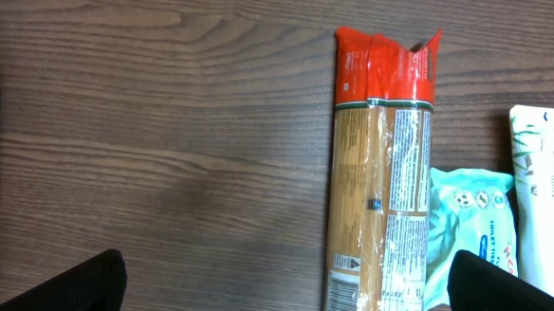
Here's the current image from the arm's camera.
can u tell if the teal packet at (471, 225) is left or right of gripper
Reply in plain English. The side of the gripper that the teal packet at (471, 225) is on is the right.
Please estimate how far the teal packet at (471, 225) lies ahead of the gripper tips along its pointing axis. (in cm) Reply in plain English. For the fingertips to be even with the teal packet at (471, 225), the arm must advance 12.4 cm.
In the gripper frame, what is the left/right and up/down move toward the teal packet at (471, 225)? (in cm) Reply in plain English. The in-plane displacement from the gripper axis to the teal packet at (471, 225) amounts to 15.0 cm right and 8.1 cm down.
